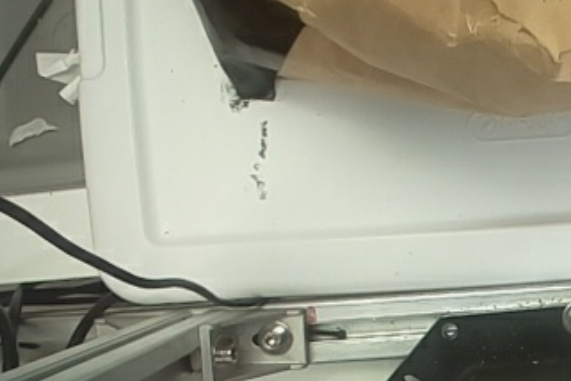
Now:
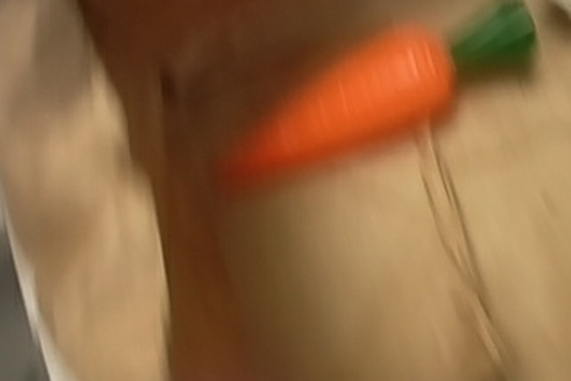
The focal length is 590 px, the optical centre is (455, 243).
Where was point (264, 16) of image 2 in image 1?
out of view
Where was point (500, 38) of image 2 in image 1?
out of view
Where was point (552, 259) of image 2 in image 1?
out of view
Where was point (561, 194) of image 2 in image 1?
out of view
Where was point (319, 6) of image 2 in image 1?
out of view
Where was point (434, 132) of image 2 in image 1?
out of view
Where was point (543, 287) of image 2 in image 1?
out of view
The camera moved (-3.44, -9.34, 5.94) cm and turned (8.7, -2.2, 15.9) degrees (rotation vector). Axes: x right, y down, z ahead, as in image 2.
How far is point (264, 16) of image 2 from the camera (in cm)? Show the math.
Same point in image 1: out of view, so can't triangulate
Estimated depth ≈ 22.1 cm
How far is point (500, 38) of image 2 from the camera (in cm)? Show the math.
Same point in image 1: out of view, so can't triangulate
Estimated depth ≈ 20.2 cm
